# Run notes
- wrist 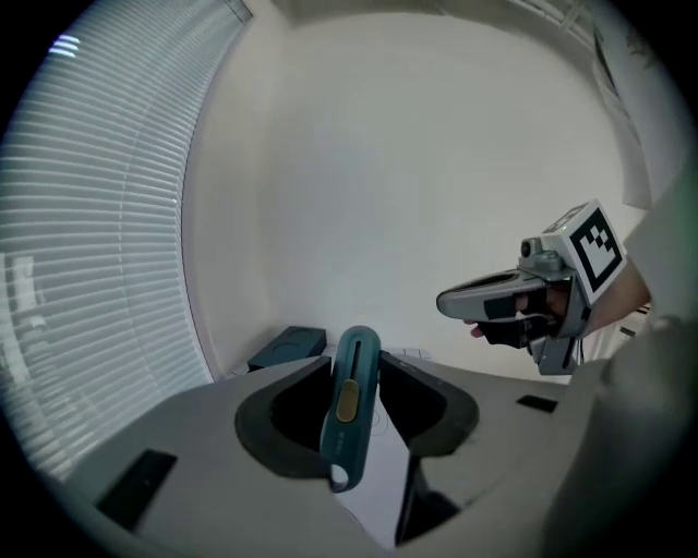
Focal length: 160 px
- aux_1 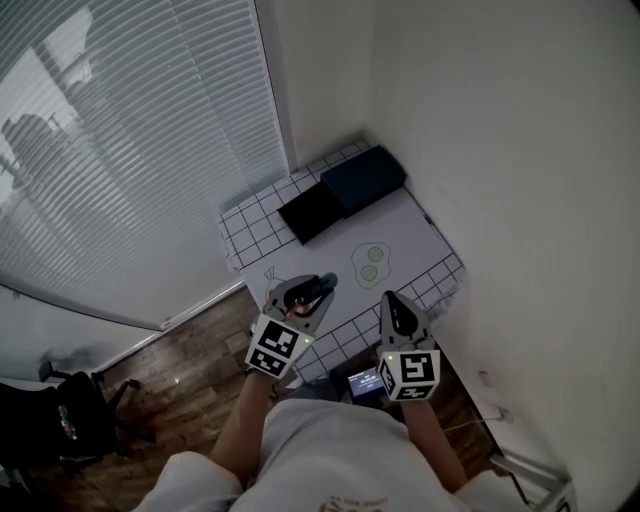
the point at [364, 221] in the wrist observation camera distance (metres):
0.51
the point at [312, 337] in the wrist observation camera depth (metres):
0.53
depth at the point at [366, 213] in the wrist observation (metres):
0.50
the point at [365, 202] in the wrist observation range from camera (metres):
0.50
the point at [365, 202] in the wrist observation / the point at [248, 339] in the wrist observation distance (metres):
0.60
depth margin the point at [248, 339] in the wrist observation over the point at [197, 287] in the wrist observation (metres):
0.16
